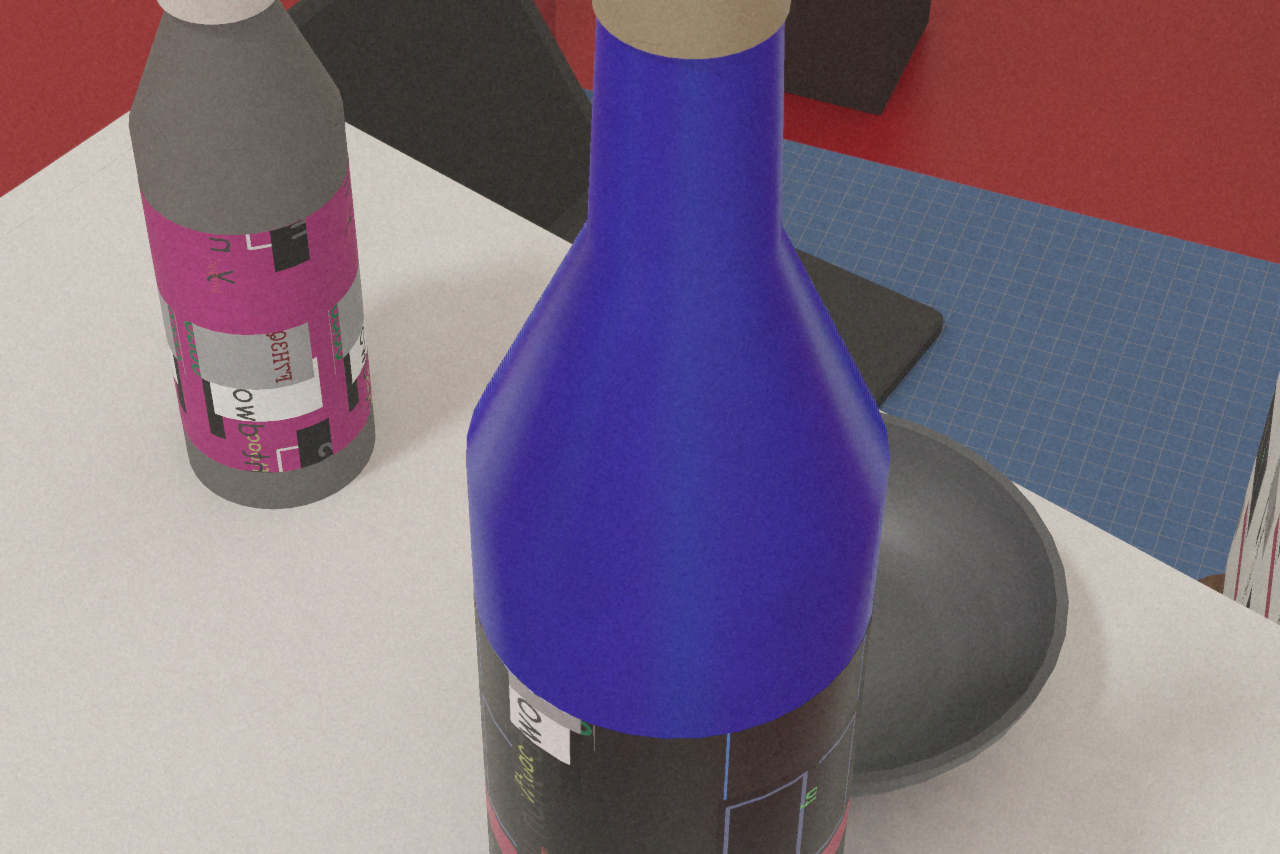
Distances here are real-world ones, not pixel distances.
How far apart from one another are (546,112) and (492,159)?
50 mm

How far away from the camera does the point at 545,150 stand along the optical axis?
4.387 ft

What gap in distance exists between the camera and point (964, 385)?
4.209ft

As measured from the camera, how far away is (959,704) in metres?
0.623

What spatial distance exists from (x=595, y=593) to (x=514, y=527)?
1.9cm

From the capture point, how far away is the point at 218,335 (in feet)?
2.071

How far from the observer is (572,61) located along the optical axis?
99.67 inches

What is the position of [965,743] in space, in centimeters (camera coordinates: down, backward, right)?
(7.5, -58.5, 7.8)

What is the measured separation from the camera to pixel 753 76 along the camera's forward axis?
366 mm

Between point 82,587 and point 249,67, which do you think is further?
point 82,587

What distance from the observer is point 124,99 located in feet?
8.142

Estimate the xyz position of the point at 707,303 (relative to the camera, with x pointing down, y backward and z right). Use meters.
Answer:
(-0.020, -0.392, 0.011)

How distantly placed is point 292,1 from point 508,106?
4.401ft

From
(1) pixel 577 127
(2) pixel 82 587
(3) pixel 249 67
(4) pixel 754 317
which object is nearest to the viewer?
(4) pixel 754 317

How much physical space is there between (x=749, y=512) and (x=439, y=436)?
0.299 m

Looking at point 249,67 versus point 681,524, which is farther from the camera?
point 249,67

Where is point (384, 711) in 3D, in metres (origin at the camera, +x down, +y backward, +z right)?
(0.073, -0.630, -0.066)

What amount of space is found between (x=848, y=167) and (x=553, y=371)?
1014 millimetres

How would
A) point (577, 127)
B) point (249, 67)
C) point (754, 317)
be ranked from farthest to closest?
point (577, 127) → point (249, 67) → point (754, 317)

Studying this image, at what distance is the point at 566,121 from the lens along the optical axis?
1.349 m

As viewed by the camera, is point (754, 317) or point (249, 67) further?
point (249, 67)

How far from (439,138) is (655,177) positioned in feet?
3.029

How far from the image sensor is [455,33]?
1298mm
